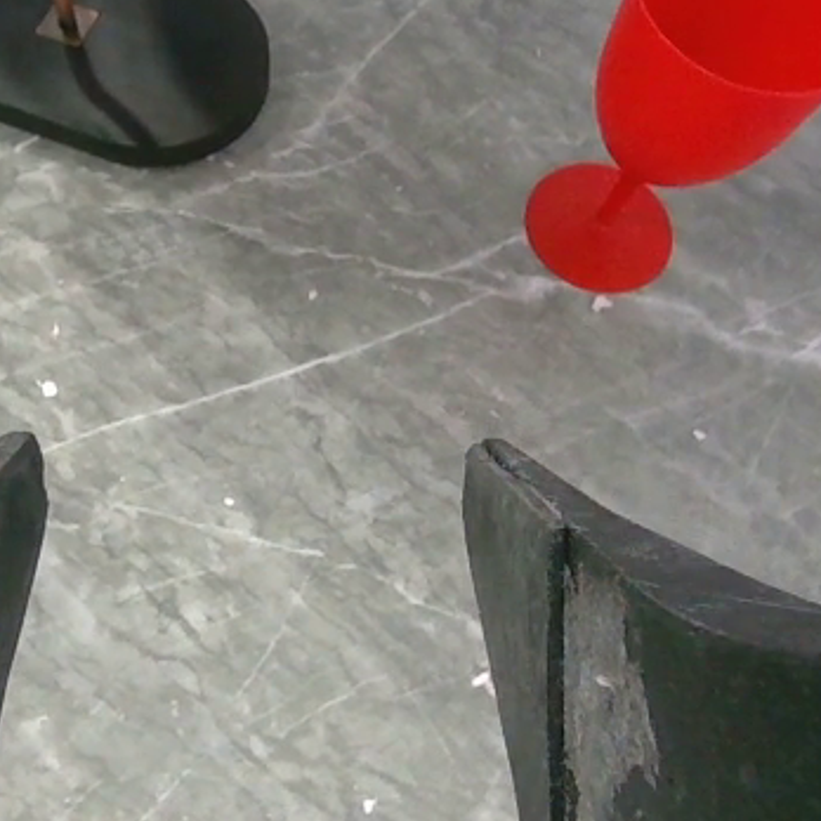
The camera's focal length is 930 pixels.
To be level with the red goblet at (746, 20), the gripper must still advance 243 mm.
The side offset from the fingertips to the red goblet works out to 180 mm right.
